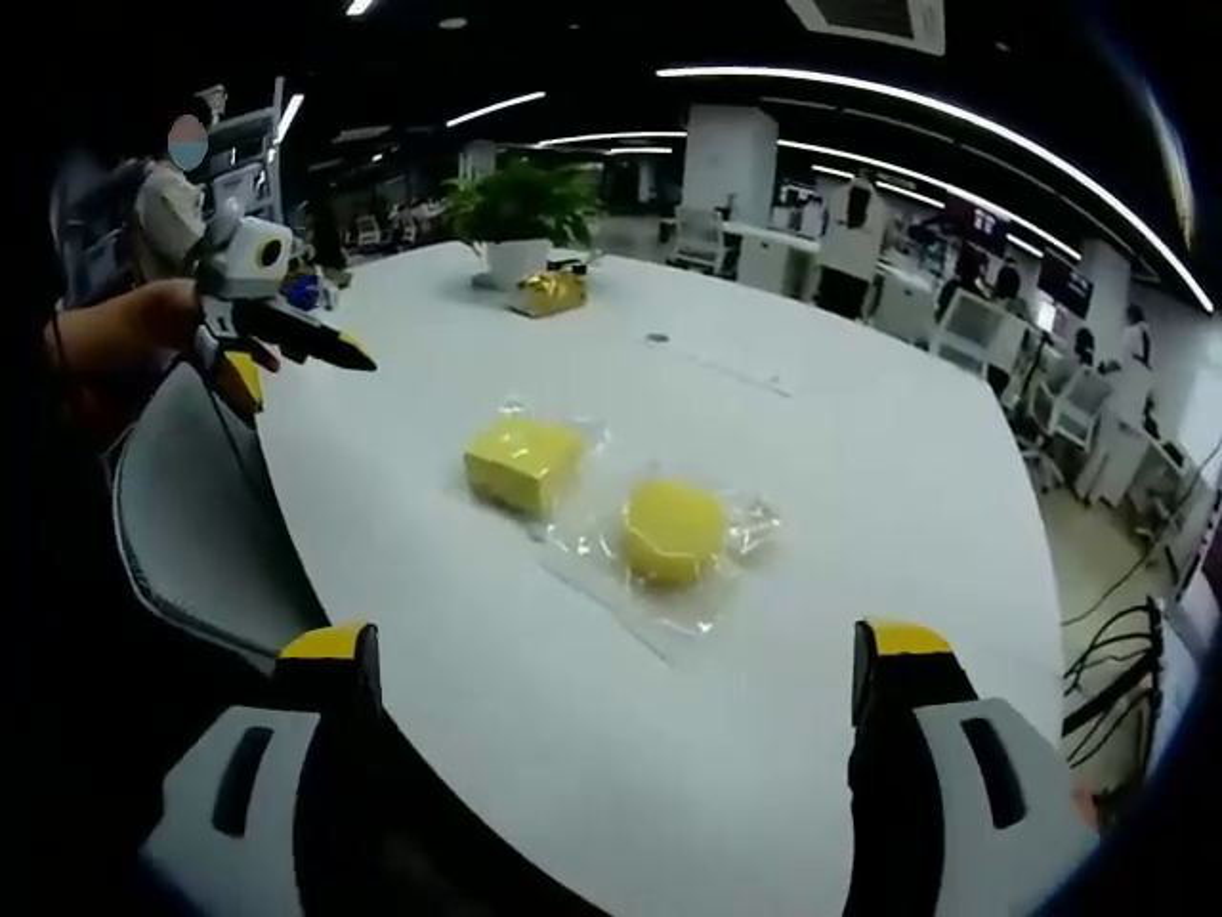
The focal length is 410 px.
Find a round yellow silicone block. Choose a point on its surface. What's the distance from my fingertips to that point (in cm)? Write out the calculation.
Where the fingertips would meet: pixel (648, 618), depth ≈ 12.8 cm
Round yellow silicone block: pixel (673, 520), depth ≈ 28.1 cm
Forward = object depth − fingertip depth = 28.1 − 12.8 = 15.3 cm
Right of the fingertips ≈ 3.0 cm
Down from the fingertips ≈ -0.8 cm
Distance = √(forward² + right² + down²) = √(15.3² + 3.0² + (-0.8)²) = 15.6 cm
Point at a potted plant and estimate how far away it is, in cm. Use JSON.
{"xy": [527, 209], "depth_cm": 73.5}
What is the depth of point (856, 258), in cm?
201.4
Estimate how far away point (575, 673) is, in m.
0.223
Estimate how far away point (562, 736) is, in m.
0.189
